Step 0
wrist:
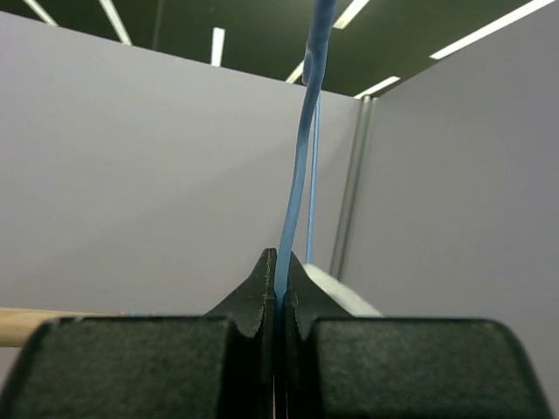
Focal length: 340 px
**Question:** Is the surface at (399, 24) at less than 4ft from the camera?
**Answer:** Nope.

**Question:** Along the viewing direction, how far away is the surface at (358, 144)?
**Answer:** Around 2.4ft.

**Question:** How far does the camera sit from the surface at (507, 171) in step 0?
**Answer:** Around 1.3ft.

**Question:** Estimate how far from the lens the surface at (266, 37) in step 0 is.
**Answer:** Around 8.6ft.

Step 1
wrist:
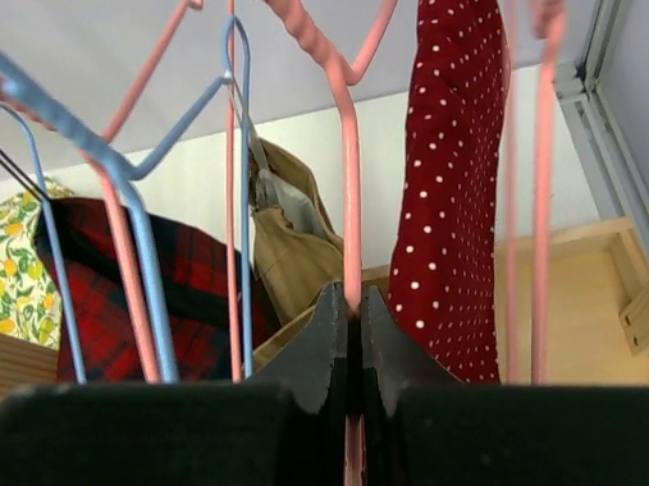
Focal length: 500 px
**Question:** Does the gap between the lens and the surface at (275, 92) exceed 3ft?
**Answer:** Nope.

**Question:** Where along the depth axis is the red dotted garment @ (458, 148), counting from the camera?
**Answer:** Around 0.8ft.

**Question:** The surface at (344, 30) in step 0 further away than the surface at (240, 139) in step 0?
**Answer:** Yep.

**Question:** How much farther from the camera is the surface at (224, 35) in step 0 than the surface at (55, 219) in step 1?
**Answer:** 7.5ft.

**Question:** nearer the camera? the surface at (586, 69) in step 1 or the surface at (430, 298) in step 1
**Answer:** The surface at (430, 298) in step 1.

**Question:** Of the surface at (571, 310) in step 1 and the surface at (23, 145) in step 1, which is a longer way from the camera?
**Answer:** The surface at (23, 145) in step 1.

